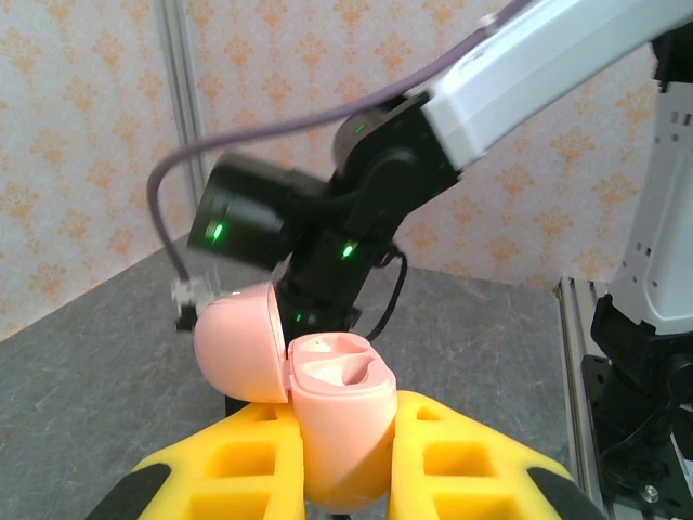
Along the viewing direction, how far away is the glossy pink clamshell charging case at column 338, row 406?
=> 7.2 centimeters
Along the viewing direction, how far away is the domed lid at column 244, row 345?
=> 7.5 centimeters
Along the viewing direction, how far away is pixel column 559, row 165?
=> 64.7 centimeters
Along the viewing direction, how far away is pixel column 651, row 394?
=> 38.1 centimeters
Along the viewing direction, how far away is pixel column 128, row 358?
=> 53.9 centimeters
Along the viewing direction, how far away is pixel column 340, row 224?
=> 27.3 centimeters
